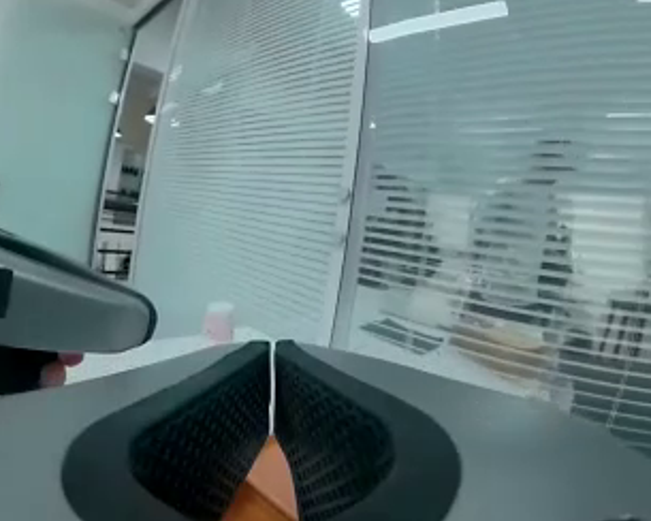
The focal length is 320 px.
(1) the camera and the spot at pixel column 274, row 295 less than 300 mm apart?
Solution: nope
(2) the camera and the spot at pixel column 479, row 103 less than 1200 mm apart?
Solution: yep
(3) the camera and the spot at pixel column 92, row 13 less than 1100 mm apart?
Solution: nope
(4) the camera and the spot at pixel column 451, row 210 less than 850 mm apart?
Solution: yep
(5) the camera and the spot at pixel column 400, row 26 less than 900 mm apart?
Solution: yep
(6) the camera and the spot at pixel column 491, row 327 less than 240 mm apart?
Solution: nope
